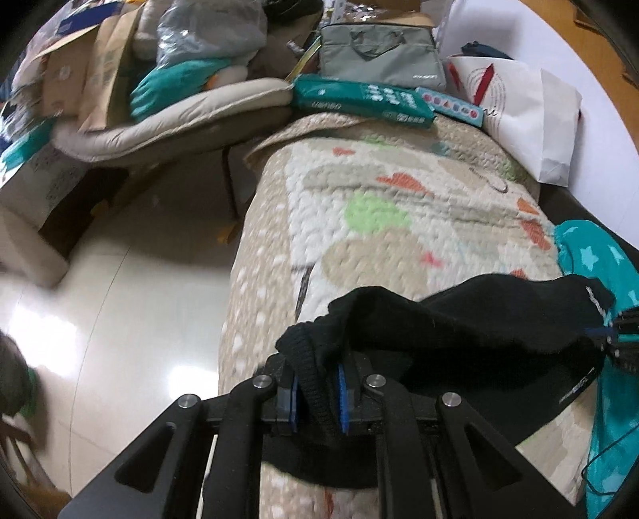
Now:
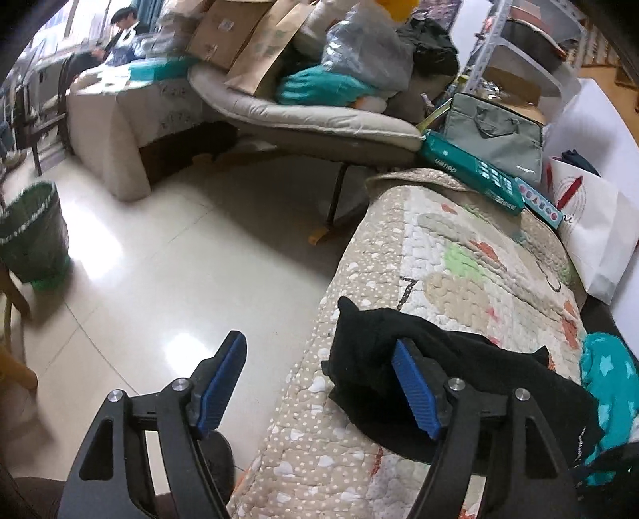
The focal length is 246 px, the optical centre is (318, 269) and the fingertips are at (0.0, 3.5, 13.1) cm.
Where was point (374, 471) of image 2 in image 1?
[329, 511]
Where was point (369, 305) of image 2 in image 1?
[264, 321]
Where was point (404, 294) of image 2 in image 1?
[301, 290]
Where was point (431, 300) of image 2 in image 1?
[339, 282]
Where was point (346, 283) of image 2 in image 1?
[239, 298]
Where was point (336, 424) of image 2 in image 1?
[271, 474]
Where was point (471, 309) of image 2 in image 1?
[398, 269]
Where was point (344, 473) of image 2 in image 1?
out of view
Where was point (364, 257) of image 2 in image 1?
[250, 258]
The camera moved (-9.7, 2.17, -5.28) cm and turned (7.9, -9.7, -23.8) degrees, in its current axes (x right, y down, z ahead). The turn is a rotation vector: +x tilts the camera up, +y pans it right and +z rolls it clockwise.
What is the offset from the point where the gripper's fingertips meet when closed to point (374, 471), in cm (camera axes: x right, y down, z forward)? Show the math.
In image 1: (329, 511)
Lens distortion: too large to triangulate
Depth by eye ≈ 14.6 cm
Right of the camera ≈ 4.6 cm
Down from the camera ≈ 16.5 cm
Offset = (right, down, depth) - fingertips = (4.6, 16.5, 14.6) - (0.0, 3.5, 13.1) = (4.6, 13.0, 1.5) cm
Would closing now pinch that exact spot? no
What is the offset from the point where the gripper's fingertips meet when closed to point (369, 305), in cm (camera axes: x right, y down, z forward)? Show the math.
In image 1: (264, 321)
Lens distortion: small
Without the rotation = (264, 321) rotated by (-7.9, 9.7, 23.8) degrees = (281, 336)
Shift in x = 281 - 369 = -88 px
Pixels from centre = 281 - 318 = -37 px
Depth = (focal length · move right - pixels from centre · move ahead) / shift = (246 · (-9.7) - (-37) · (-5.28)) / (-88) = (-2386.2 - 195.36) / (-88) = -2581.56 / (-88) = 29.3 cm
Right of the camera ≈ 6.2 cm
Down from the camera ≈ 4.4 cm
Offset = (right, down, depth) - fingertips = (6.2, 4.4, 29.3) - (0.0, 3.5, 13.1) = (6.2, 0.9, 16.2) cm
Would closing now pinch that exact spot? no
